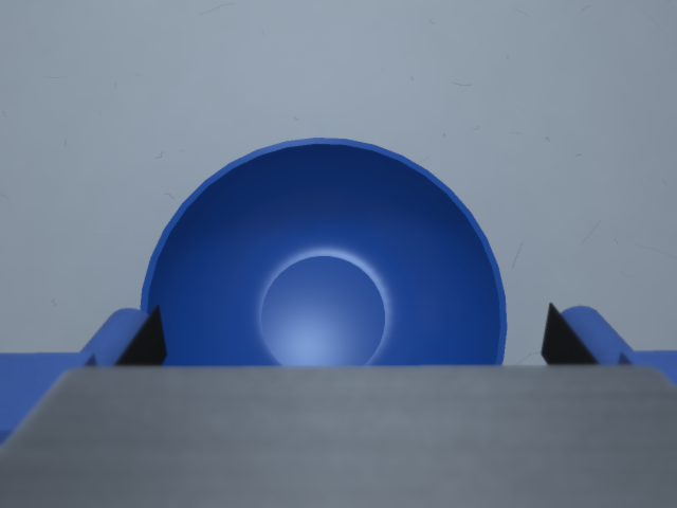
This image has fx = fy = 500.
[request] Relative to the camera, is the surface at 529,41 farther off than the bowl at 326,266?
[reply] yes
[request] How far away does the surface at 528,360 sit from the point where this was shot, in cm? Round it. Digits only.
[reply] 26
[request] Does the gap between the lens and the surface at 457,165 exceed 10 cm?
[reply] yes
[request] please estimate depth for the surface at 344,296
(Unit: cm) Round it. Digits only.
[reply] 26
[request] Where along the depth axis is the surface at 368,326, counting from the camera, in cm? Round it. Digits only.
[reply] 26
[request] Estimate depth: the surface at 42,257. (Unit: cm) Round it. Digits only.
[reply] 26
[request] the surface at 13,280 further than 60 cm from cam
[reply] no
